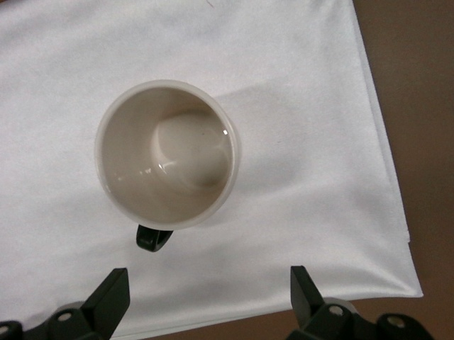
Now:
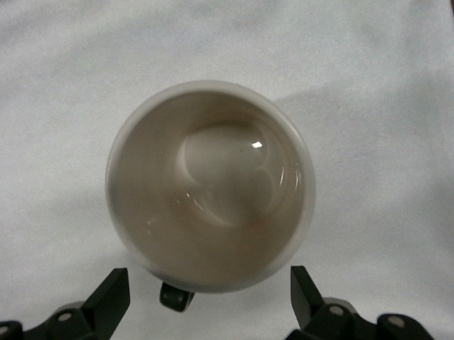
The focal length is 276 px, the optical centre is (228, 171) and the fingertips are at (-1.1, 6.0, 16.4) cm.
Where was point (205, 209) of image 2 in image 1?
[175, 180]
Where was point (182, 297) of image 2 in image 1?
[152, 240]
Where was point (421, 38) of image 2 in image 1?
[334, 46]
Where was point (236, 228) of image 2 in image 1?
[200, 194]
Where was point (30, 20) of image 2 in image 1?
[28, 27]
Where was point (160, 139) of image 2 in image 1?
[136, 125]
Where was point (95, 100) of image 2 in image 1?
[84, 93]
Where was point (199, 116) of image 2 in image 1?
[167, 106]
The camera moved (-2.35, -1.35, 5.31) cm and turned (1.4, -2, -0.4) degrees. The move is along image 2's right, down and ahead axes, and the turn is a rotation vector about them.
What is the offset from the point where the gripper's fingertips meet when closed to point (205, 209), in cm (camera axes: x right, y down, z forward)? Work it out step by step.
In image 1: (175, 180)
Lens distortion: small
With the camera's turn undone = (175, 180) rotated by (-1.4, 2, 0.4) degrees = (185, 186)
Shift in y = 186 − 209 = -23 px
Pixels from centre = 186 − 171 = 15 px
Depth = (focal length × move down − pixels from centre × move ahead) / shift = (276 × (-1.35) − 15 × 5.31) / (-23) = (-372.6 − 79.65) / (-23) = -452.25 / (-23) = 19.7 cm
Right of the camera = (x − centre x) × depth / focal length = (205 − 228) × 19.7 / 276 = -1.6 cm
Down from the camera = (y − centre y) × depth / focal length = (209 − 171) × 19.7 / 276 = 2.7 cm
From the fingertips = (right, down, depth) − fingertips = (-1.6, 2.7, 19.7) − (-1.1, 6.0, 16.4) = (-0.5, -3.3, 3.3) cm
Is that point where the fingertips would close? no
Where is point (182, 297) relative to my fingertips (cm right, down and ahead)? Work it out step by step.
In image 1: (152, 240)
Lens distortion: small
With the camera's turn undone = (152, 240) rotated by (-1.4, 2, 0.4) degrees = (161, 246)
Shift in y = 246 − 297 = -51 px
Pixels from centre = 246 − 171 = 75 px
Depth = (focal length × move down − pixels from centre × move ahead) / shift = (276 × (-1.35) − 75 × 5.31) / (-51) = (-372.6 − 398.25) / (-51) = -770.85 / (-51) = 15.1 cm
Right of the camera = (x − centre x) × depth / focal length = (182 − 228) × 15.1 / 276 = -2.5 cm
Down from the camera = (y − centre y) × depth / focal length = (297 − 171) × 15.1 / 276 = 6.9 cm
From the fingertips = (right, down, depth) − fingertips = (-2.5, 6.9, 15.1) − (-1.1, 6.0, 16.4) = (-1.4, 0.9, -1.3) cm
Is that point where the fingertips would close? yes
